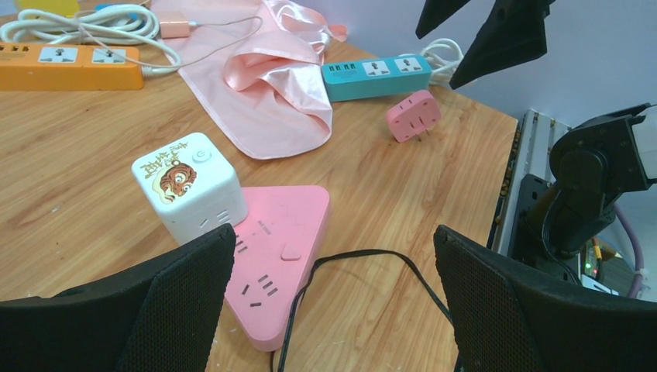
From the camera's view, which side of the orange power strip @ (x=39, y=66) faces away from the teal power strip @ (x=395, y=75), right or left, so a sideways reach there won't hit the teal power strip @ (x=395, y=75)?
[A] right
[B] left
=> B
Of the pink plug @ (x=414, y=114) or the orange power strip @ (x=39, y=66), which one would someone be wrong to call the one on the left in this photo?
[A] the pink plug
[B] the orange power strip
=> A
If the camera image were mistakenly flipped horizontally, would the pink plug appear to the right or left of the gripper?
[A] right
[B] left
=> B
